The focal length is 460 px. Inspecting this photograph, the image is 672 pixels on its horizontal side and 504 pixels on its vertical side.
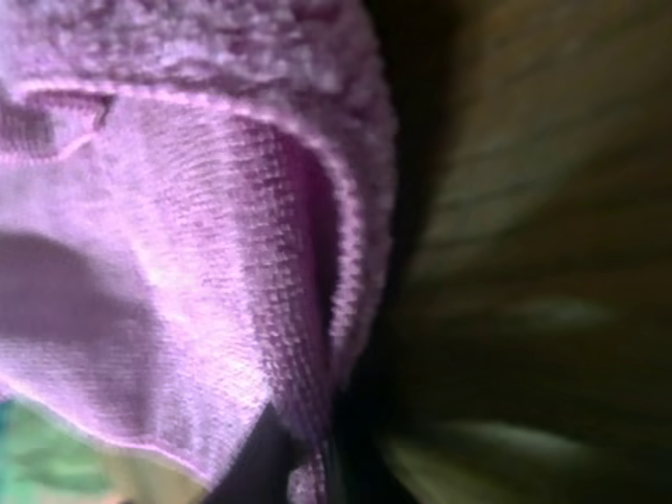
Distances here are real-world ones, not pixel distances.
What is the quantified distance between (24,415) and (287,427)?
1305 mm

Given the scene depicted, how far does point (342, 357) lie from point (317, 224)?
0.082 ft

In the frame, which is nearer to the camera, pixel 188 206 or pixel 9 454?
pixel 188 206

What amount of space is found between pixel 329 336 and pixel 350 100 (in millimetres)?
42

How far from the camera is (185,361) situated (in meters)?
0.133

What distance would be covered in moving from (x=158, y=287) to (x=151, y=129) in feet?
0.159

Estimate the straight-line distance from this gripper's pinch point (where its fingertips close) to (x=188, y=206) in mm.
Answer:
54

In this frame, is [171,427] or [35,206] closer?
[171,427]

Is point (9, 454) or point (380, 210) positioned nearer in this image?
point (380, 210)

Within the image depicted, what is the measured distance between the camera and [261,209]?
3.24 inches

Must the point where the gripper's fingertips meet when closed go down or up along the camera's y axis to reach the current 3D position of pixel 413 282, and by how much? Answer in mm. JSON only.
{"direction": "up", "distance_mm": 29}

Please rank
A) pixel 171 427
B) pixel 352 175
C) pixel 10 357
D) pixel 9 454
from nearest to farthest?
1. pixel 352 175
2. pixel 171 427
3. pixel 10 357
4. pixel 9 454

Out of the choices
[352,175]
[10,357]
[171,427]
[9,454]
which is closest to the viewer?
[352,175]

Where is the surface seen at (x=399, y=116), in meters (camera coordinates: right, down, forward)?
(0.011, -0.023, 0.078)

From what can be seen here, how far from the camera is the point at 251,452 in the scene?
6.4 centimetres

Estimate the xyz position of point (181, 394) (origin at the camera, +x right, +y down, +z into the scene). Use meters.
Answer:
(-0.047, 0.043, 0.135)

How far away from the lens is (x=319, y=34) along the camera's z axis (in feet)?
0.250

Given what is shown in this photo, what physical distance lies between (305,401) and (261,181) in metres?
0.040

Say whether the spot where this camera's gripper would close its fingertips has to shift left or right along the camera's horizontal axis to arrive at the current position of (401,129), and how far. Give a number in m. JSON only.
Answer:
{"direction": "right", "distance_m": 0.017}

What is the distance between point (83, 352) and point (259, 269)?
0.106 metres

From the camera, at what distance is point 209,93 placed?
0.081m

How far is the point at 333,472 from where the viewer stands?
7.7 centimetres

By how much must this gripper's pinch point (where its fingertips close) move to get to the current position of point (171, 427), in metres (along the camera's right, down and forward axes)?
(-0.044, 0.020, 0.042)

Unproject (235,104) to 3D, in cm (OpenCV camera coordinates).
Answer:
(-1.8, -2.6, 7.8)

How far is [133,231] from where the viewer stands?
0.132 metres

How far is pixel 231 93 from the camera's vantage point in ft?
0.258

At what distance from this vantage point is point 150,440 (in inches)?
5.48
